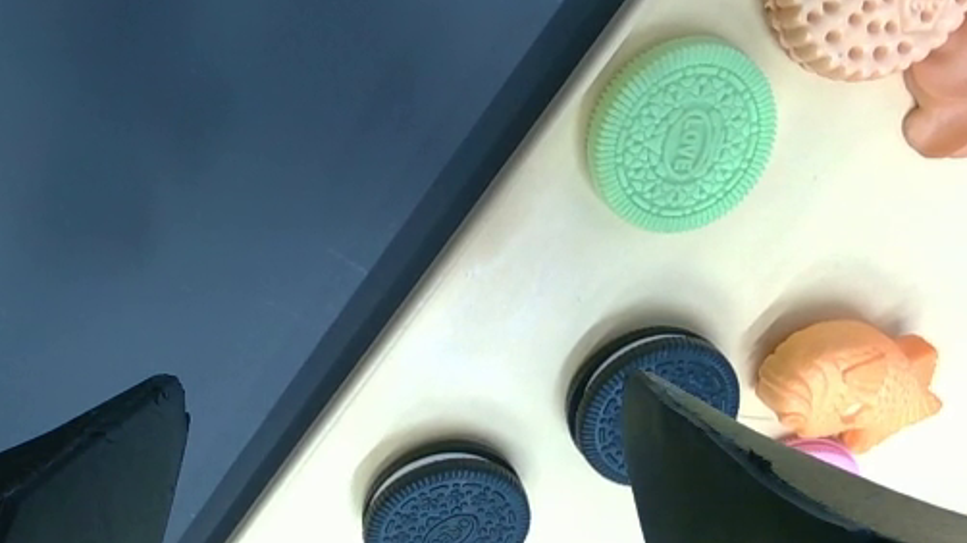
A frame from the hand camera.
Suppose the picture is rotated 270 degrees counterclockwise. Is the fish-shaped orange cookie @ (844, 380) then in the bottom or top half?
bottom
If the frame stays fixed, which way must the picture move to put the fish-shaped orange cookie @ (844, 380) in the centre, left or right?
left
